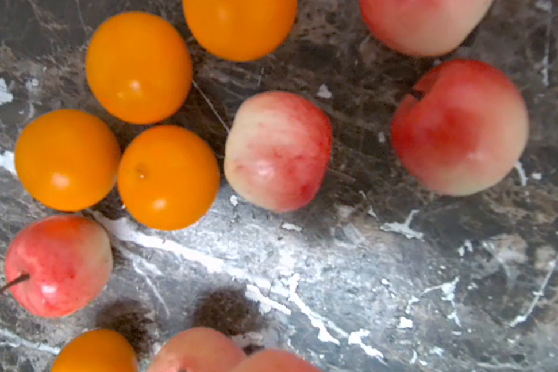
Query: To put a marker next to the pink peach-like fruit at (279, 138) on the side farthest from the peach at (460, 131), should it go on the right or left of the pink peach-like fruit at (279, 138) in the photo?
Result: Left.
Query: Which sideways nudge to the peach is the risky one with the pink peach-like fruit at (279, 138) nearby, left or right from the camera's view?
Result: Left.
